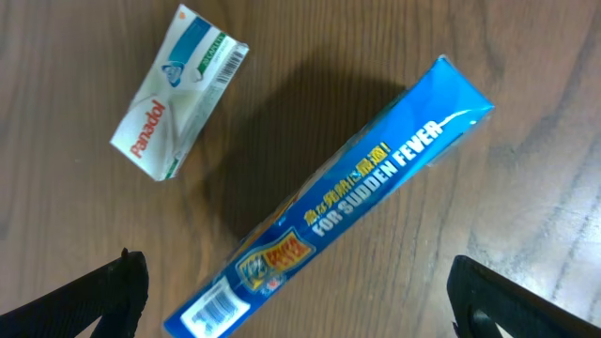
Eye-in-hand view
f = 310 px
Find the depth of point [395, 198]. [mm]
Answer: Approximately 210 millimetres.
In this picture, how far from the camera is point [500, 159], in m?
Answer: Approximately 0.191 metres.
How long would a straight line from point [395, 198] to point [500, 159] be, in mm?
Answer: I'd say 69 millimetres.
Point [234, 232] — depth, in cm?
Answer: 24.6 centimetres or so.
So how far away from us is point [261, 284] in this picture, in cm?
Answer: The depth is 12.6 centimetres.
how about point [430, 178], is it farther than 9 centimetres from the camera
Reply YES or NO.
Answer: YES.
